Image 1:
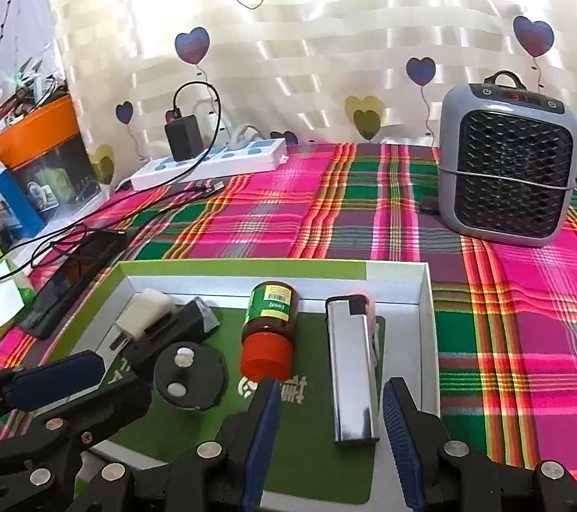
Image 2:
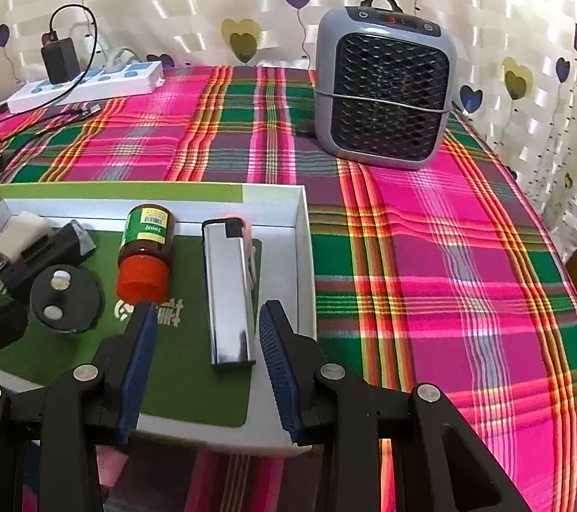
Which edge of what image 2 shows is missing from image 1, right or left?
right
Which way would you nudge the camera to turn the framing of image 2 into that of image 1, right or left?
left
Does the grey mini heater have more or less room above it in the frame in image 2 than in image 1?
less
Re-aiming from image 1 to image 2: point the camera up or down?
down
